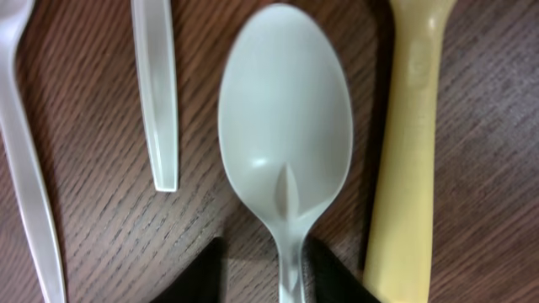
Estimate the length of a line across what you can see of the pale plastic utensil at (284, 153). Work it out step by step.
Actual size ≈ 4.1 cm
Edges: (221, 153), (350, 153)
Size in the image = 350 - 221 = 129 px
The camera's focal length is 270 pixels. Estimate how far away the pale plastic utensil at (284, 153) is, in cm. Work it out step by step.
Distance from the camera = focal length · actual size / size in the image = 270 · 4.1 / 129 = 8.6 cm
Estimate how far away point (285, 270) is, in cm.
9.9
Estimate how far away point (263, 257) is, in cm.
10.0
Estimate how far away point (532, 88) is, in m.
0.081
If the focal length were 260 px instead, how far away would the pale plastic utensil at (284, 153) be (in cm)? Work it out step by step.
Distance from the camera = focal length · actual size / size in the image = 260 · 4.1 / 129 = 8.3 cm
